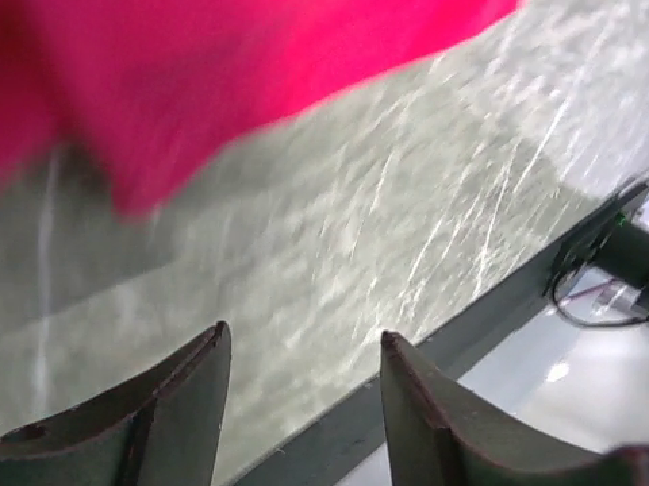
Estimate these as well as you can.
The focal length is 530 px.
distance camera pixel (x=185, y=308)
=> roughly 18.2 cm
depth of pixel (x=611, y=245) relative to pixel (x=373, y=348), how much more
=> roughly 22.1 cm
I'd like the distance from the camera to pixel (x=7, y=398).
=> roughly 14.9 cm
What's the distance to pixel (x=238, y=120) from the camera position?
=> roughly 14.4 cm
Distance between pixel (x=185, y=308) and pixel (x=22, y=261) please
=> roughly 6.1 cm
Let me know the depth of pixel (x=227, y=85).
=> roughly 13.3 cm
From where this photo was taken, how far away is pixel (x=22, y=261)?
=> roughly 13.0 cm
